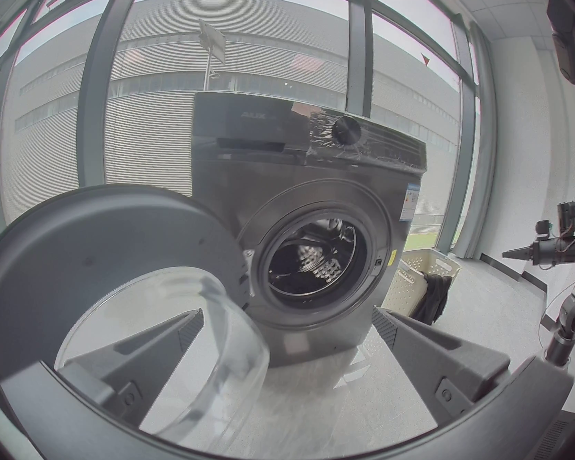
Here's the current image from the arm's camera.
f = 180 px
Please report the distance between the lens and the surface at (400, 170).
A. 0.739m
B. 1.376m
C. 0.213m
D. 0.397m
D
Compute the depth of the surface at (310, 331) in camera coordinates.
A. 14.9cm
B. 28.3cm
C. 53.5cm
C
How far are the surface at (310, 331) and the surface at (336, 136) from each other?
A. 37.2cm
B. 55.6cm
B
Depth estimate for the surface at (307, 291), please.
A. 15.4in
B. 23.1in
B
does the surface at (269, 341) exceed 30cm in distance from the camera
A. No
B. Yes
B
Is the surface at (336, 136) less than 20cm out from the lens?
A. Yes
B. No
B
